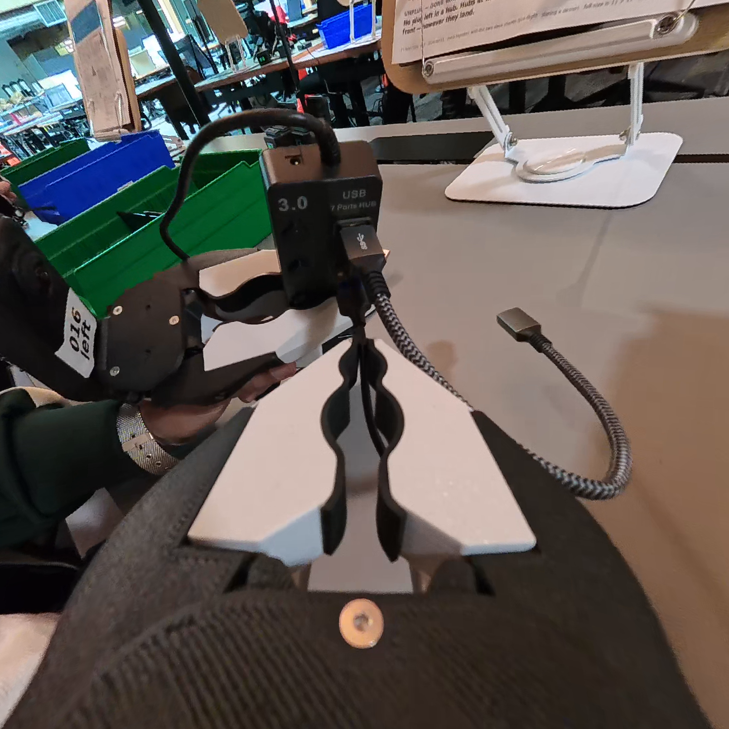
**please estimate depth for the point at 693,648**
15.0 cm

**Estimate the camera's range to the point at 650,378.**
23.6 cm

**Depth estimate for the point at 422,179, please.**
53.7 cm

**Are the camera and the point at 312,532 separated by more than 10 cm?**
No

**Report the depth value at the point at 619,229.**
34.4 cm

